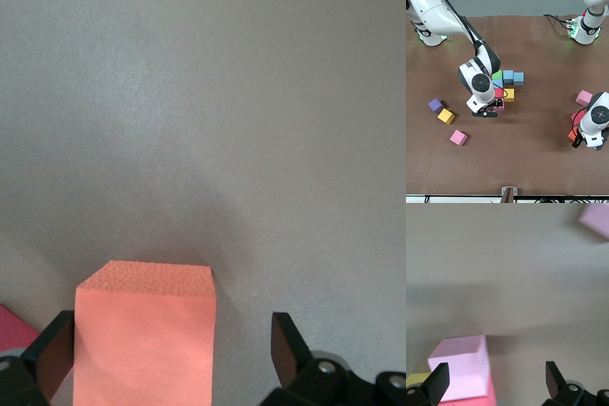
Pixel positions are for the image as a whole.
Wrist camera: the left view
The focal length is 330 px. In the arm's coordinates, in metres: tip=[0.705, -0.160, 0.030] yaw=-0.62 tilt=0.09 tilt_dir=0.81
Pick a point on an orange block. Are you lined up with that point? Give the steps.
Orange block: pixel (146, 334)
Where the gripper would land: (174, 330)
Error right in the picture ≈ -0.011 m
Error up in the picture ≈ 0.008 m
Picture right, in the arm's axes = (cos(yaw), sin(yaw)) = (cos(-0.62), sin(-0.62)) = (0.814, -0.581)
Picture up, in the arm's axes = (-sin(yaw), cos(yaw)) = (0.581, 0.814)
Move = error right × picture right + error up × picture up = -0.011 × (0.814, -0.581) + 0.008 × (0.581, 0.814) = (-0.004, 0.013) m
Goal = tip + move = (0.705, -0.160) + (-0.004, 0.013) = (0.701, -0.147) m
Length of the move = √((-0.004)² + 0.013²) = 0.014 m
Lined up (within 0.02 m)? 0.014 < 0.02, so yes
